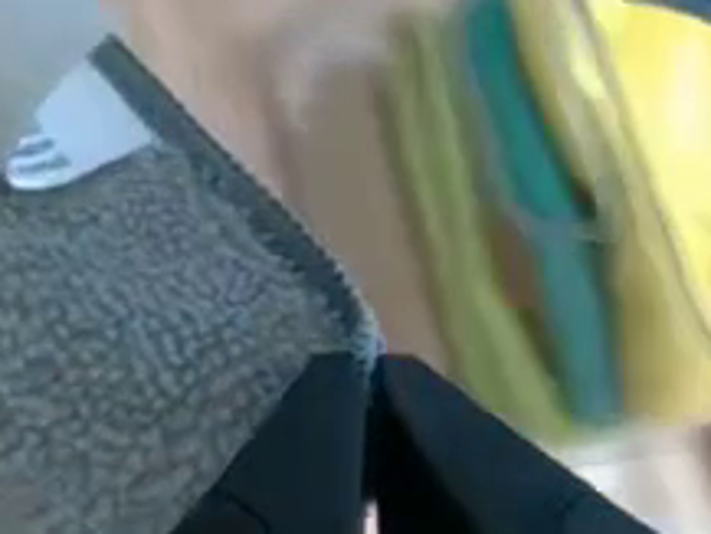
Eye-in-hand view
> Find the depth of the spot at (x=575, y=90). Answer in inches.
12.6 inches
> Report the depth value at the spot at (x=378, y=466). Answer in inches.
3.7 inches
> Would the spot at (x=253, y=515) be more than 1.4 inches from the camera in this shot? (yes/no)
Yes
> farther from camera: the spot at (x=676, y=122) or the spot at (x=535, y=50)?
The spot at (x=676, y=122)
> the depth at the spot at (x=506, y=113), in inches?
13.2 inches
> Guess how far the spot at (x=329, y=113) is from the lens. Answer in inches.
13.5 inches
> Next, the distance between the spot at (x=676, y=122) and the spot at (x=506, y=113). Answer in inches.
3.9 inches
